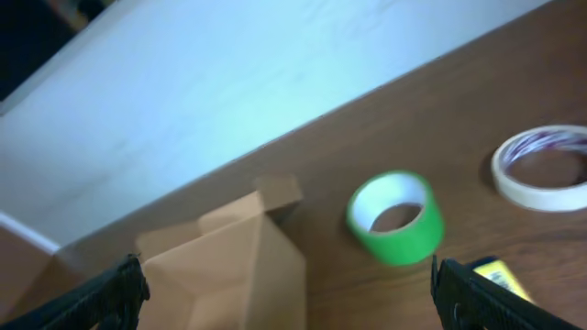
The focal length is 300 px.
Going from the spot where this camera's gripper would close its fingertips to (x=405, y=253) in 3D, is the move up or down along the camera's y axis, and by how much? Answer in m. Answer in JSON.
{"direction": "down", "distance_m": 0.054}

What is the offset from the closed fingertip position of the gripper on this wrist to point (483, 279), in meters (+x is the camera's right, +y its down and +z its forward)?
(0.050, -0.005, -0.018)

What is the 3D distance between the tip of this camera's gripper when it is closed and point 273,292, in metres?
0.215

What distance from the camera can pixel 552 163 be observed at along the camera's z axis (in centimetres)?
29.9

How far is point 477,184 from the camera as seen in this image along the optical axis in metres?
0.326

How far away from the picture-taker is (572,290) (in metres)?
0.222

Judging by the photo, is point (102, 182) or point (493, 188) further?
point (102, 182)

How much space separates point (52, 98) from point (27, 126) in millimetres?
118

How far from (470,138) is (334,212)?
199 mm

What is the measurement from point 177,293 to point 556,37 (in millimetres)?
656

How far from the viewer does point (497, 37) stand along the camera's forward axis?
0.507 meters

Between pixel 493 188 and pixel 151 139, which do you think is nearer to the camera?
pixel 493 188

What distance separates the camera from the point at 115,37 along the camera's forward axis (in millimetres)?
561

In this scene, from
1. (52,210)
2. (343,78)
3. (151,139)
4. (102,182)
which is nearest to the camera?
(343,78)

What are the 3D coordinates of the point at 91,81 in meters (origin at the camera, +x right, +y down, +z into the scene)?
(-0.416, -0.173, 0.615)

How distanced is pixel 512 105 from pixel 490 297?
1.335 feet

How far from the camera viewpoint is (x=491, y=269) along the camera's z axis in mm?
246

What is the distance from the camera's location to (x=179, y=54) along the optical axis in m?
0.580

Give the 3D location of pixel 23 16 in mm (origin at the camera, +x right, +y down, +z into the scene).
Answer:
(-511, -283, 565)

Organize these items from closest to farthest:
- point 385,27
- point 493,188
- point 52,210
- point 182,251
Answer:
point 493,188 < point 182,251 < point 385,27 < point 52,210

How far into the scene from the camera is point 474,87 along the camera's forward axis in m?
0.444

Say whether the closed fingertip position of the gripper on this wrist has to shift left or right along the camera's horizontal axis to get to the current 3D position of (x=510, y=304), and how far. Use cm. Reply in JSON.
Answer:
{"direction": "right", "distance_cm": 4.8}

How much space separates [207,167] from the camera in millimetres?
746

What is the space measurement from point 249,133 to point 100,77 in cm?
32.8

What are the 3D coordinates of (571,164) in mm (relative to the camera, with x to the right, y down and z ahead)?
(275, 1, 288)

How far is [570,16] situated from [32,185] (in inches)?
47.34

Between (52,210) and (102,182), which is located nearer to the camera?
(102,182)
